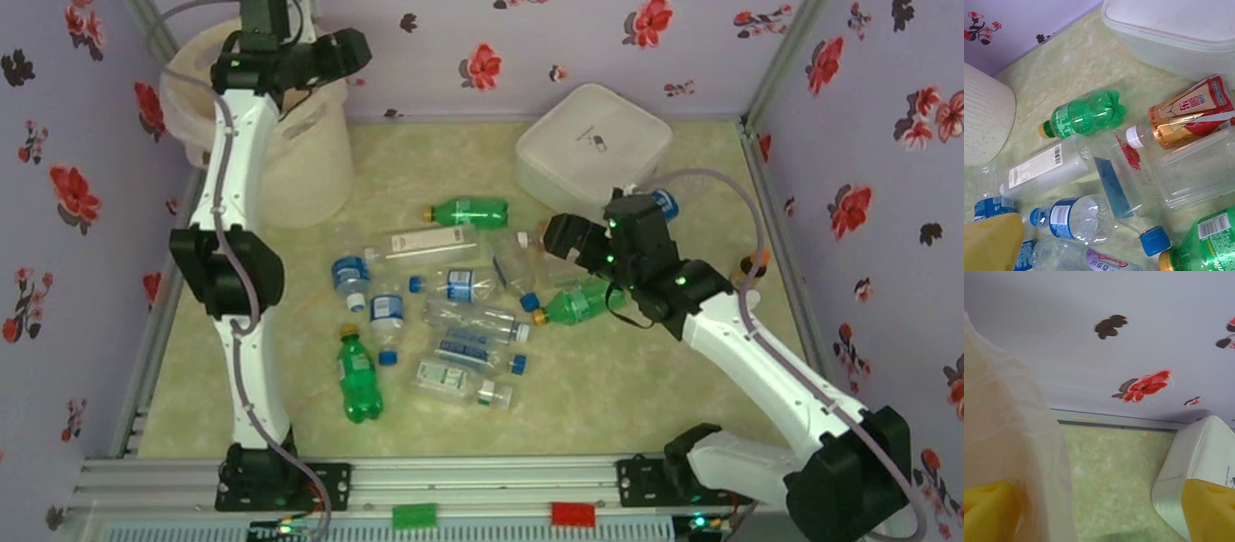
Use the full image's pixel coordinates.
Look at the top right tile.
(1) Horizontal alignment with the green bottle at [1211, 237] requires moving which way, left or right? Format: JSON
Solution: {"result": "right"}
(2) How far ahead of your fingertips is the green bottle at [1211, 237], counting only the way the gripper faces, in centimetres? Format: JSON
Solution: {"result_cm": 7.0}
